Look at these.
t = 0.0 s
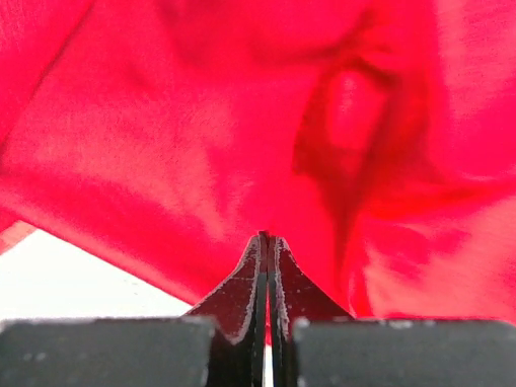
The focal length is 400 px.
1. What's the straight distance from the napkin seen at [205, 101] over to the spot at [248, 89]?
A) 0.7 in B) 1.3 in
A
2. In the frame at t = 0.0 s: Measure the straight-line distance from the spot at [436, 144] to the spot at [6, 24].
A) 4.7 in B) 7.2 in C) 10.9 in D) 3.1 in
B
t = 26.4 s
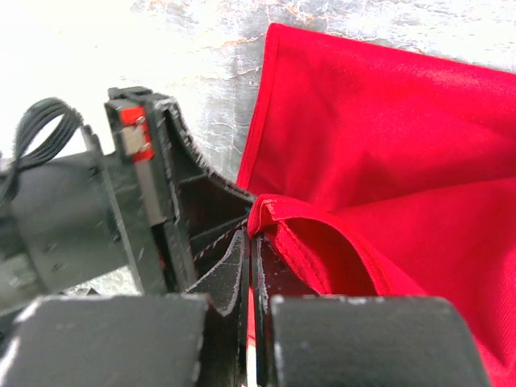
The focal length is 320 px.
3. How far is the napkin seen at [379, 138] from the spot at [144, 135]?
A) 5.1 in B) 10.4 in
A
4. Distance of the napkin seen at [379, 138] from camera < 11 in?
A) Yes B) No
A
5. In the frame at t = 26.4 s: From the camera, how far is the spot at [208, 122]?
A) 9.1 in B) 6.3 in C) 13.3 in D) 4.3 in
A
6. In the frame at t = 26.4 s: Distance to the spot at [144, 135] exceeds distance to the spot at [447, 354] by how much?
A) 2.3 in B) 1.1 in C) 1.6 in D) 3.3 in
D
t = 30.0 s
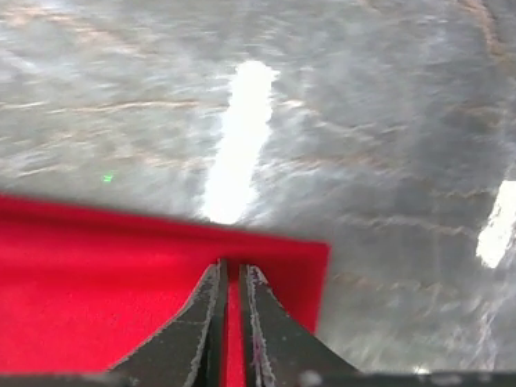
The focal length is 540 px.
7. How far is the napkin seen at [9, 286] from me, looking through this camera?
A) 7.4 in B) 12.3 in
A
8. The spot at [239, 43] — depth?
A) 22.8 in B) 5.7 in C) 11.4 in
B
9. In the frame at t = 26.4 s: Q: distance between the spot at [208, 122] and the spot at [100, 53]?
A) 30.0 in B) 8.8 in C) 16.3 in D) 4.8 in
D
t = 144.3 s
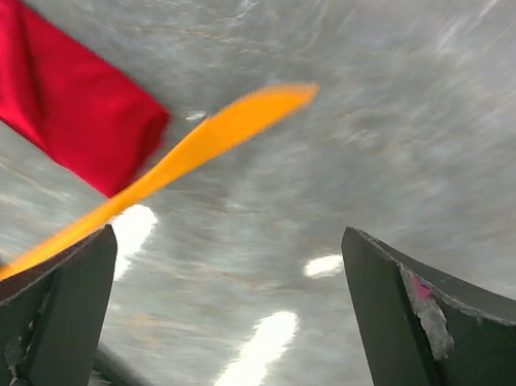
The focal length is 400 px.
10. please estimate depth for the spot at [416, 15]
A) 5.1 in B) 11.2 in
B
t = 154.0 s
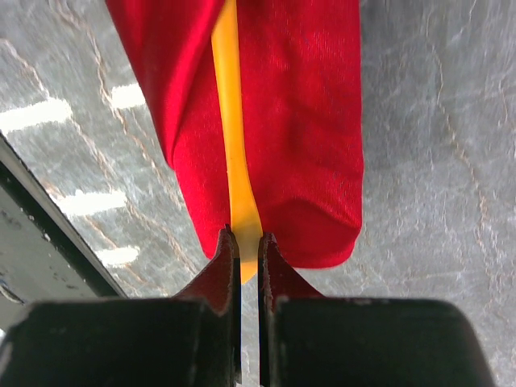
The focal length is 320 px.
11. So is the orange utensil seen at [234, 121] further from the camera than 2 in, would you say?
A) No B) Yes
B
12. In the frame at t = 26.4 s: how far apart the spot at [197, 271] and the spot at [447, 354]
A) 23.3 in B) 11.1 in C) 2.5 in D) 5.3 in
D
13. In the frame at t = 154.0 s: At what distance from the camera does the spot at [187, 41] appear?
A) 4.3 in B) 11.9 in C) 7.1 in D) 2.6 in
A
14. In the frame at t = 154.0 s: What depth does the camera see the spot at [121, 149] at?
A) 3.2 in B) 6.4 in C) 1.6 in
B
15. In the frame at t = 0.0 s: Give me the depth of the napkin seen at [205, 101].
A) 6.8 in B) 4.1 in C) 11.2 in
A
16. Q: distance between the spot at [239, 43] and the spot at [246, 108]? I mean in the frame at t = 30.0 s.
0.7 in
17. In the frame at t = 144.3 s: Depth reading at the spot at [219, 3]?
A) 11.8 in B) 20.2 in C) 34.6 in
A
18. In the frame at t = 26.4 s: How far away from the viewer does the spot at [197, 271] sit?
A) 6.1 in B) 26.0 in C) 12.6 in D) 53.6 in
A
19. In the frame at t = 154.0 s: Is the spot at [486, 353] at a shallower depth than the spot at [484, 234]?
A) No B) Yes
A
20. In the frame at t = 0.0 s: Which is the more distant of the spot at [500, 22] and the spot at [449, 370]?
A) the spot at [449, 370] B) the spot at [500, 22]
B
